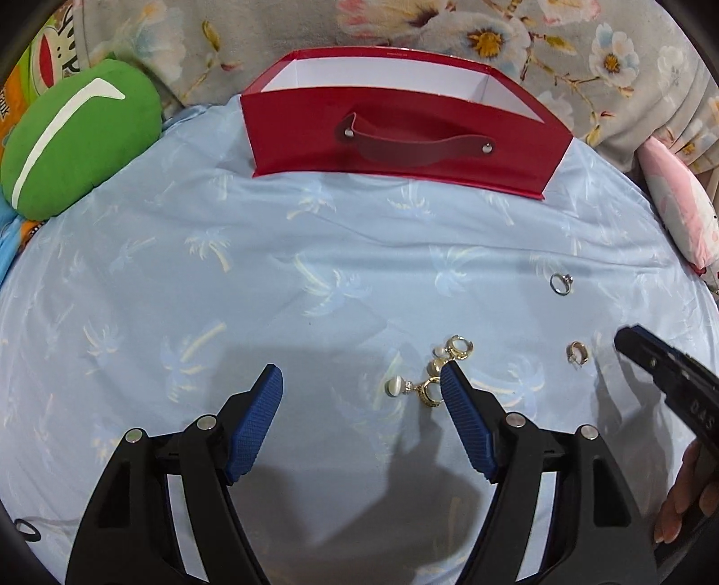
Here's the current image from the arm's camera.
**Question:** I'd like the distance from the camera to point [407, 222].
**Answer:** 20.9 cm

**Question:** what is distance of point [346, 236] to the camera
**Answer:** 19.2 cm

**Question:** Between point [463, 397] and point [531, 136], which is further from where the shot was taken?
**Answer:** point [531, 136]

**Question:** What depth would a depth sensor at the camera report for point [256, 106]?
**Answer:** 18.5 cm

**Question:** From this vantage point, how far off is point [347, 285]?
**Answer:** 16.7 cm

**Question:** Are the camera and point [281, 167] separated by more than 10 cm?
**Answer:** yep

